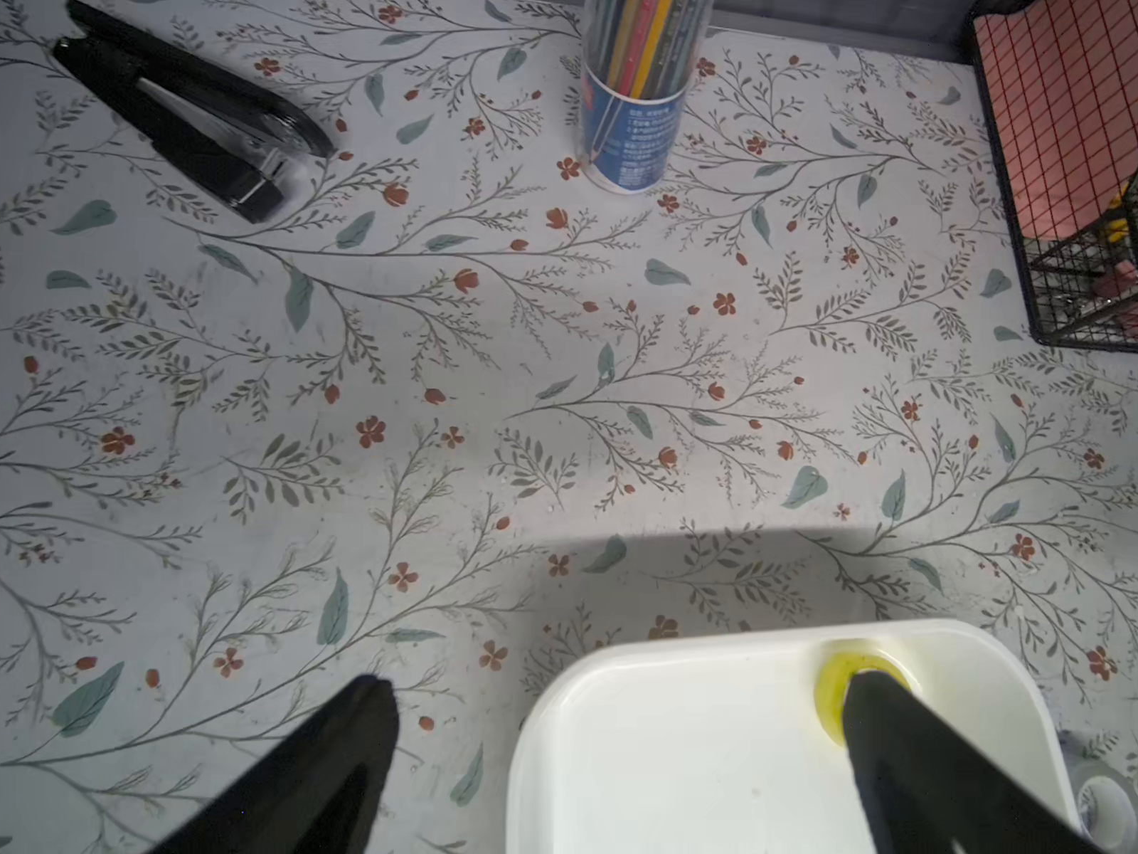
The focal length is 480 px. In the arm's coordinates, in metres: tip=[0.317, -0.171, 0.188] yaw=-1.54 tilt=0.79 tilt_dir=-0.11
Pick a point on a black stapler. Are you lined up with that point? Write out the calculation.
Black stapler: pixel (153, 81)
Spot straight below the gripper: (571, 628)
Gap right in the image: about -0.258 m
Gap up in the image: about 0.293 m
Image right, in the arm's axes = (cos(yaw), sin(yaw)) = (cos(-1.54), sin(-1.54)) = (0.031, -1.000)
Image up, in the arm's axes = (-sin(yaw), cos(yaw)) = (1.000, 0.031)
Move = gap right * image right + gap up * image up = -0.258 * (0.031, -1.000) + 0.293 * (1.000, 0.031) = (0.285, 0.267) m
Goal = tip + move = (0.317, -0.171) + (0.285, 0.267) = (0.602, 0.096) m
Distance to move = sqrt(0.285^2 + 0.267^2) = 0.391 m
Lined up (within 0.02 m)? 0.391 >= 0.02, so no
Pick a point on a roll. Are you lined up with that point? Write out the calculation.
Roll: pixel (1110, 810)
Spot straight below the gripper: (571, 628)
Gap right in the image: about 0.312 m
Gap up in the image: about -0.098 m
Image right, in the arm's axes = (cos(yaw), sin(yaw)) = (cos(-1.54), sin(-1.54)) = (0.031, -1.000)
Image up, in the arm's axes = (-sin(yaw), cos(yaw)) = (1.000, 0.031)
Move = gap right * image right + gap up * image up = 0.312 * (0.031, -1.000) + (-0.098) * (1.000, 0.031) = (-0.088, -0.315) m
Goal = tip + move = (0.317, -0.171) + (-0.088, -0.315) = (0.229, -0.486) m
Distance to move = sqrt((-0.088)^2 + (-0.315)^2) = 0.327 m
Lined up (within 0.02 m)? 0.327 >= 0.02, so no
